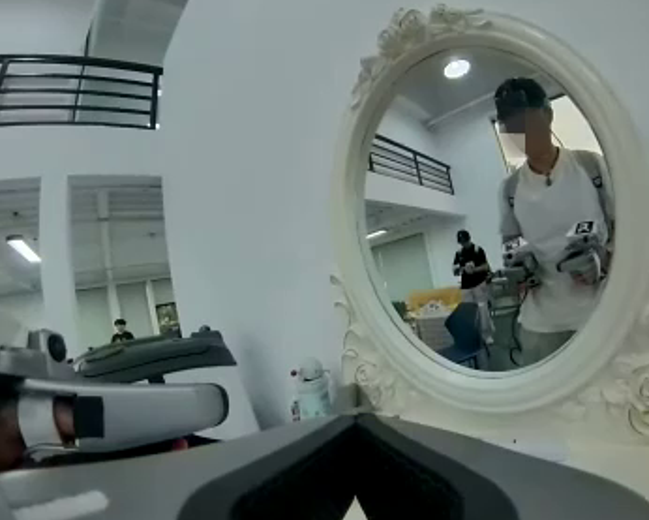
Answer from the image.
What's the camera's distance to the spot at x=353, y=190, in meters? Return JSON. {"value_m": 0.599}
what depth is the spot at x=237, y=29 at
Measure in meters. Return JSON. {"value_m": 0.997}
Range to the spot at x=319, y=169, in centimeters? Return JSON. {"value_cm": 66.2}
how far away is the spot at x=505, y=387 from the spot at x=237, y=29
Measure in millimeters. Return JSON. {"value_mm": 1465}
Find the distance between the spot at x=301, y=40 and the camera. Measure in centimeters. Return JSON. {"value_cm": 68.5}
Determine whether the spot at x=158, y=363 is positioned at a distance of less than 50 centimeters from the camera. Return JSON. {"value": false}
